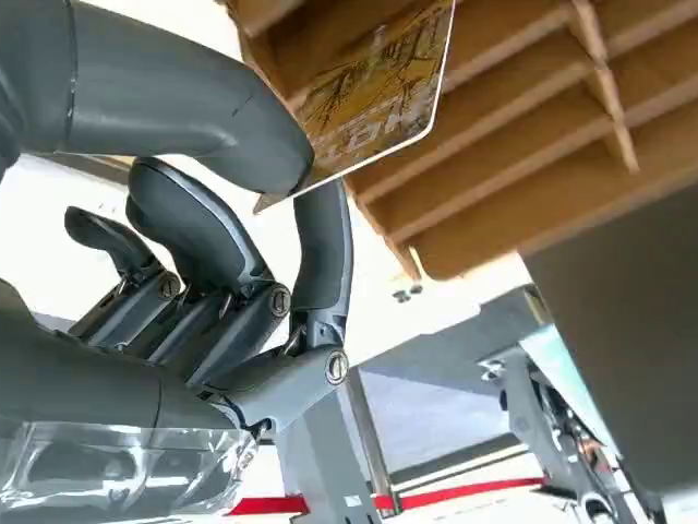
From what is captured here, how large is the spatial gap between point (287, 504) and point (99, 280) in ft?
3.465

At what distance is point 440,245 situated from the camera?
23.7 cm

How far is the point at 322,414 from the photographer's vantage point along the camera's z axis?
139.5cm

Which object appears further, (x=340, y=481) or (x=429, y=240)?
(x=340, y=481)

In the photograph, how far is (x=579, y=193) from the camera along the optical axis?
0.215 metres

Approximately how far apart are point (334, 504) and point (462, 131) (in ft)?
3.983

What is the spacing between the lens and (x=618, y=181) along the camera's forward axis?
209mm

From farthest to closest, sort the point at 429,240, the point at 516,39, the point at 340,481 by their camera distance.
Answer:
the point at 340,481, the point at 429,240, the point at 516,39

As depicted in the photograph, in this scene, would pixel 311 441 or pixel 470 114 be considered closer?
pixel 470 114

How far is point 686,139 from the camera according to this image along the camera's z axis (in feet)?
0.665

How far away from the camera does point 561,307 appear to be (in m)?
0.260

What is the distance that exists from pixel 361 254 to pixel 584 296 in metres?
0.206

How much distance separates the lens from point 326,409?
142.4 cm

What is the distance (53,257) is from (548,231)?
31.2 cm

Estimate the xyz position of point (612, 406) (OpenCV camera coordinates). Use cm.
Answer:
(12.3, 6.8, 23.2)

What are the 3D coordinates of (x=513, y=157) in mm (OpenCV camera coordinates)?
(68, -44, 204)

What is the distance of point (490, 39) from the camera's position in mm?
176

